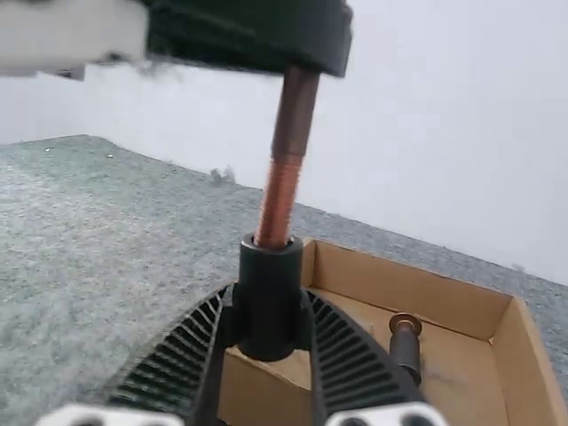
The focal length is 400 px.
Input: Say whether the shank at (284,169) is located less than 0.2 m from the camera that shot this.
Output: Yep
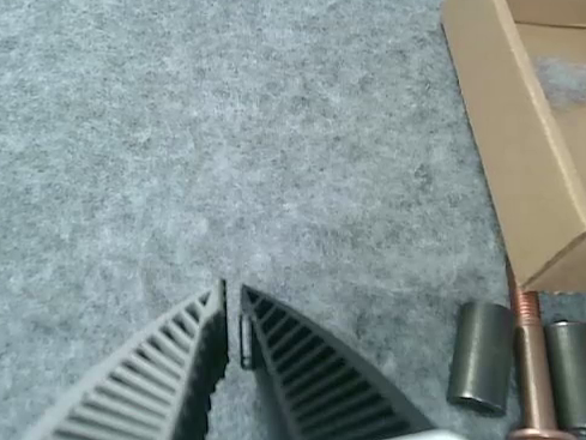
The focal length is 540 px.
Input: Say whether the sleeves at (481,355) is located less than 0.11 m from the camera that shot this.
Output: Nope
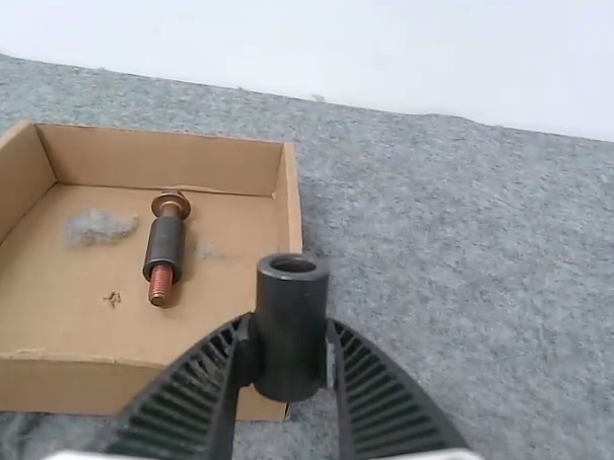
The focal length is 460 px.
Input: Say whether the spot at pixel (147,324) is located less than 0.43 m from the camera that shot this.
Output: Yep
